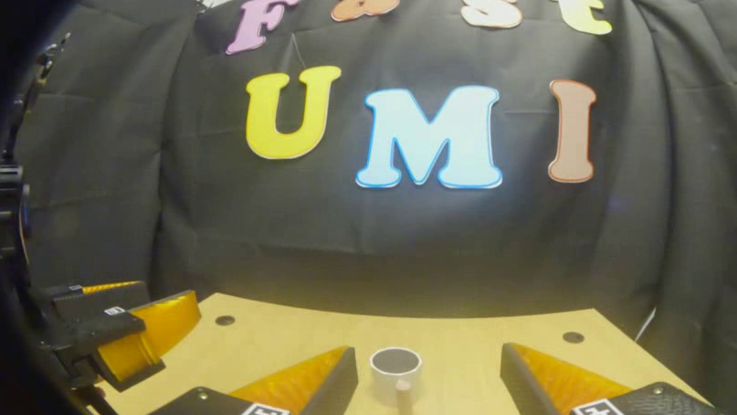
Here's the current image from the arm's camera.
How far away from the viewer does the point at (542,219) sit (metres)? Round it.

about 0.64 m

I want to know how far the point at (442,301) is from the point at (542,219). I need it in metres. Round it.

about 0.36 m

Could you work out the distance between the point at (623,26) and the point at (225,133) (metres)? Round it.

about 1.40 m

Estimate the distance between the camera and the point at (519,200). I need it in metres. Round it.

about 0.65 m

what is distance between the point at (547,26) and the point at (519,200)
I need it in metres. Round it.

about 0.65 m

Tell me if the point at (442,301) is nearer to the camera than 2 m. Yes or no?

yes

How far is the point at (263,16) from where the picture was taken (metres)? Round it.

about 0.87 m

